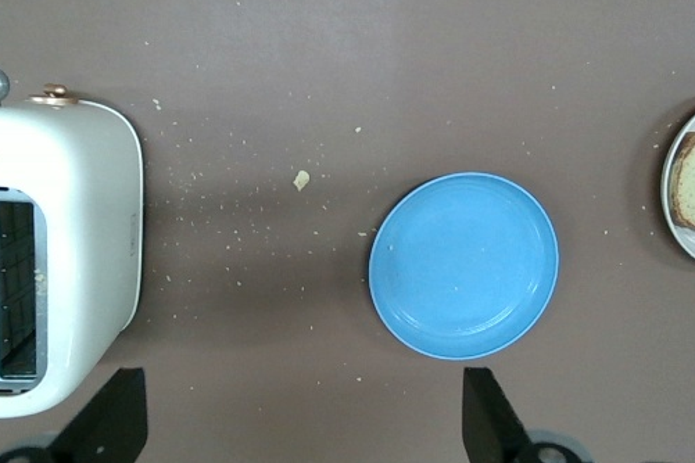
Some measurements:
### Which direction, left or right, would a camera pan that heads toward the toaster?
left

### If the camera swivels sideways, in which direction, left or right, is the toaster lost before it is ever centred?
right

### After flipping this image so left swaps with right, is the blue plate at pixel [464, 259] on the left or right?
left

